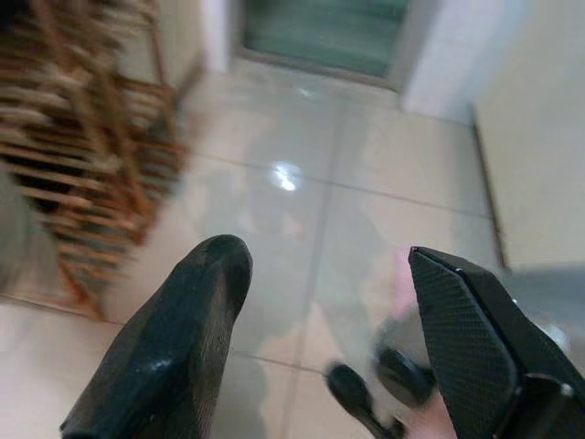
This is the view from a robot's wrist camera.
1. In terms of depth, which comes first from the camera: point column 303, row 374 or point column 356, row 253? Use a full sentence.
Of point column 303, row 374 and point column 356, row 253, the one in front from the camera's view is point column 303, row 374.
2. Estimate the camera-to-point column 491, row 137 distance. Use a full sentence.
Point column 491, row 137 has a depth from the camera of 0.961 m.
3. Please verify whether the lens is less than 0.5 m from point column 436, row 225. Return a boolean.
False
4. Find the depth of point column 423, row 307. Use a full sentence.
From the viewpoint of this photo, point column 423, row 307 is 0.095 m away.
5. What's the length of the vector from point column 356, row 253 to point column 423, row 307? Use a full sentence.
Point column 356, row 253 and point column 423, row 307 are 0.795 m apart.
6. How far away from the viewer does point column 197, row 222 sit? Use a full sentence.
The camera is separated from point column 197, row 222 by 0.861 m.
